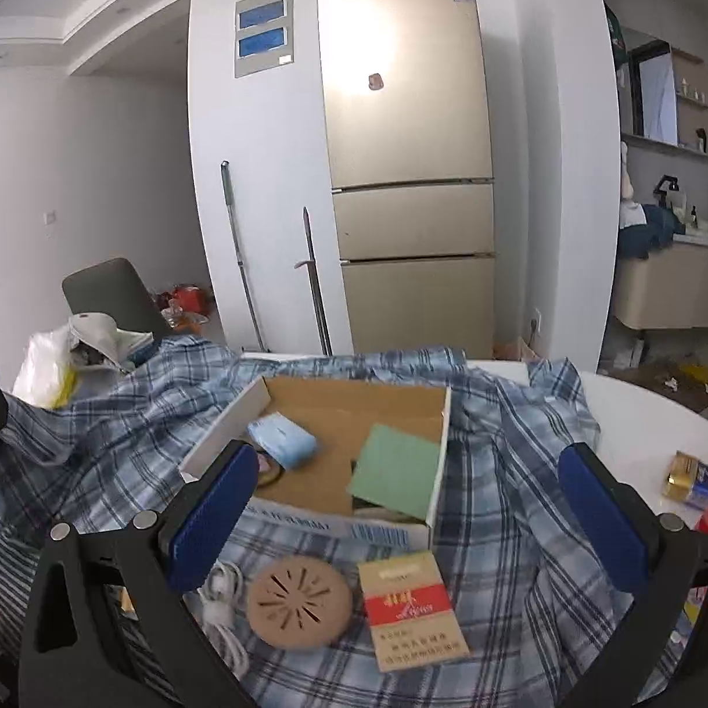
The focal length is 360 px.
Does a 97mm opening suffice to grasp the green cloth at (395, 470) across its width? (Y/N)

Y

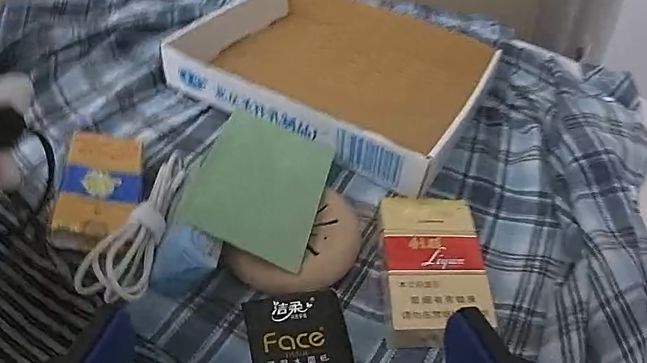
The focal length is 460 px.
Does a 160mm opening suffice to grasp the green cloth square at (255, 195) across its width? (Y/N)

Y

